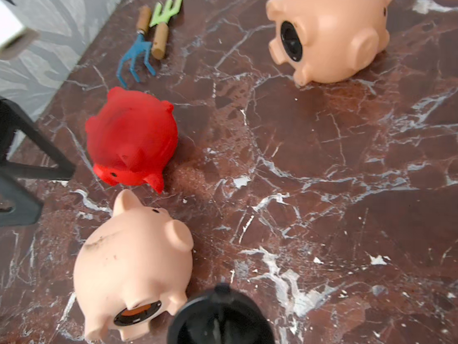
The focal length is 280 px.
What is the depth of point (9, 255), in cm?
46.3
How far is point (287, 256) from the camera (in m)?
0.277
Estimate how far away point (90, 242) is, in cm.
26.3
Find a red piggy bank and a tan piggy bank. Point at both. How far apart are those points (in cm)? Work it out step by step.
Red piggy bank: pixel (132, 133), depth ≈ 32.7 cm
Tan piggy bank: pixel (132, 272), depth ≈ 23.6 cm
Offset in the image plane ≈ 12.5 cm
Depth offset = 32.7 - 23.6 = 9.1 cm
Straight-line distance = √(offset in the image plane² + depth offset²) = √(12.5² + 9.1²) = 15.5 cm
